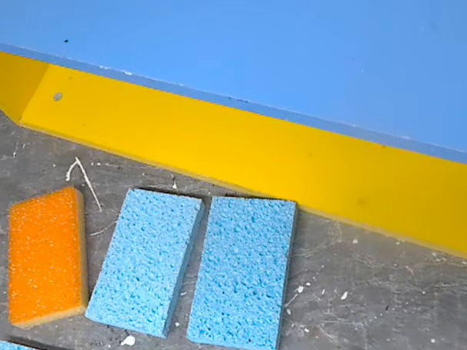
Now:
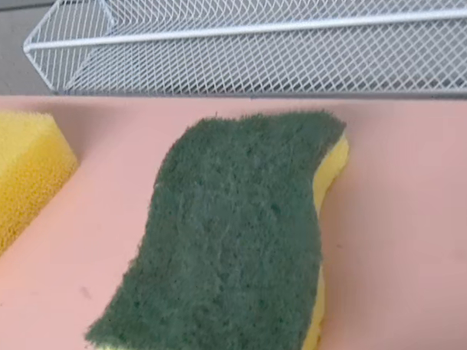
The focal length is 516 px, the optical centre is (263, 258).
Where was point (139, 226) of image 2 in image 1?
out of view
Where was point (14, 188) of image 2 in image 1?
out of view
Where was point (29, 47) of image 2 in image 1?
out of view
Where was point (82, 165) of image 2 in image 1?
out of view
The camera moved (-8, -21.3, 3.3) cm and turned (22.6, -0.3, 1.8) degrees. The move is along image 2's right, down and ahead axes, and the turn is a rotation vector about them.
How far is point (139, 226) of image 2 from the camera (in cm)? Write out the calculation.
Same point in image 1: out of view, so can't triangulate
Depth ≈ 22.4 cm
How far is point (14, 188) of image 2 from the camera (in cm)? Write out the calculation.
Same point in image 1: out of view, so can't triangulate
Depth ≈ 23.4 cm
